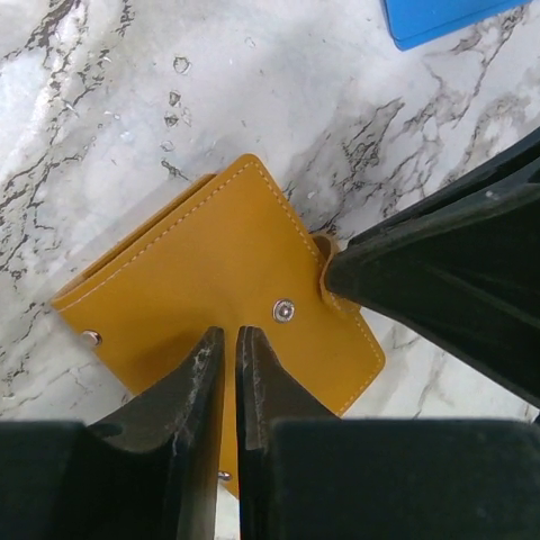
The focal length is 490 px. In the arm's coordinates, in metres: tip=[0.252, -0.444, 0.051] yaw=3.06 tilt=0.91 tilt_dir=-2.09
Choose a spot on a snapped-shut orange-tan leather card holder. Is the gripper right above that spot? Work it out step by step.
Snapped-shut orange-tan leather card holder: at (223, 258)
Where the gripper would land: (194, 321)
Offset right in the image ~ 0.004 m
Offset up in the image ~ 0.023 m
Image right, in the arm's axes = (cos(yaw), sin(yaw)) = (cos(3.06), sin(3.06)) = (-0.997, 0.082)
Image up, in the arm's axes = (-sin(yaw), cos(yaw)) = (-0.082, -0.997)
Move = offset right * image right + offset up * image up = 0.004 * (-0.997, 0.082) + 0.023 * (-0.082, -0.997) = (-0.006, -0.023) m
Goal = tip + move = (0.252, -0.444) + (-0.006, -0.023) = (0.246, -0.467) m
Distance to move = sqrt((-0.006)**2 + (-0.023)**2) = 0.024 m
Lined up (within 0.02 m)? 0.024 >= 0.02, so no
